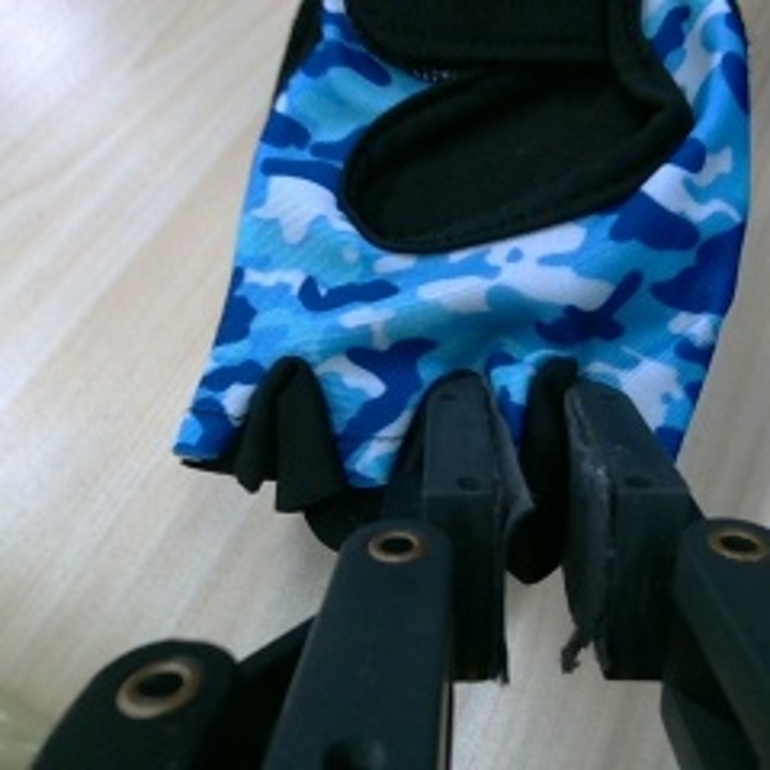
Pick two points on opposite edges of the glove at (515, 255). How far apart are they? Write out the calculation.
Actual span ≈ 7.2 cm
Endpoints: (235, 255), (736, 255)
Apparent span = 736 − 235 = 501 px
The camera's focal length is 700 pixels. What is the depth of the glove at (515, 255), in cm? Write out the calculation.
Distance = focal length × actual span ÷ apparent span = 700 × 7.2 ÷ 501 = 10.1 cm
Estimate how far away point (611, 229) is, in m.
0.09
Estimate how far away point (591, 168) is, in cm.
9.5
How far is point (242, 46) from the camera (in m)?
0.25
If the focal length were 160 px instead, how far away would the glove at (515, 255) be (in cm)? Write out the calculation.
Distance = focal length × actual span ÷ apparent span = 160 × 7.2 ÷ 501 = 2.3 cm
